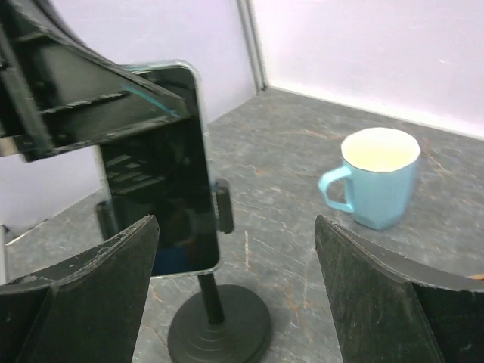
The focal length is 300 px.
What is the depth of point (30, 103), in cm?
15.5
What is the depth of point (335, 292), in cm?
11.8
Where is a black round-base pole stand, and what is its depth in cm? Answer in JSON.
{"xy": [222, 325], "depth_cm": 32.1}
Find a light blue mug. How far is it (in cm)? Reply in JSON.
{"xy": [376, 170], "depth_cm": 31.1}
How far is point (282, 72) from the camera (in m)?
0.789
